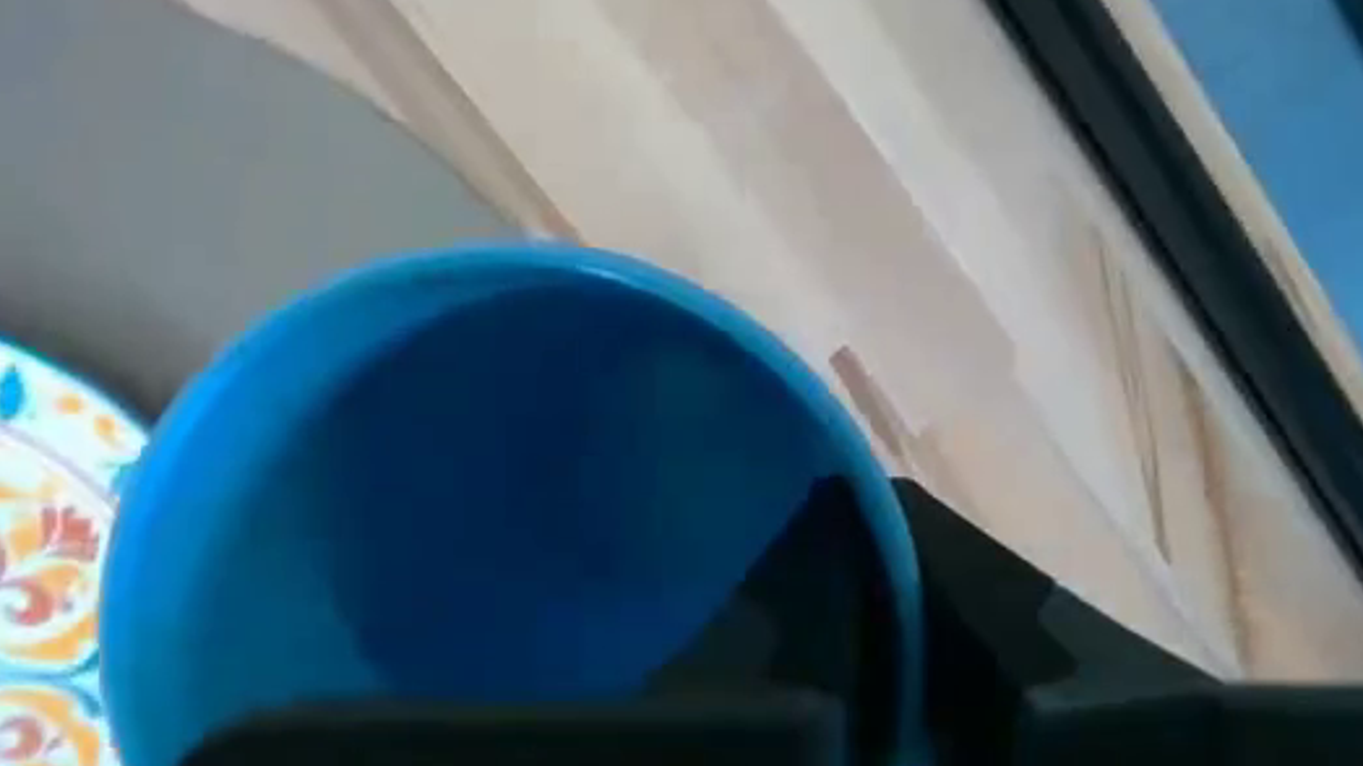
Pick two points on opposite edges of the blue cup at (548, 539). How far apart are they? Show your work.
Real span: about 8.0 cm
Endpoints: (115, 530), (910, 547)
Span in the image = sqrt((910 - 115)^2 + (547 - 530)^2) = 795 px
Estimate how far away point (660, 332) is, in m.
0.12
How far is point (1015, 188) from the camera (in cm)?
26.7
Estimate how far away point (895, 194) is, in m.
0.26
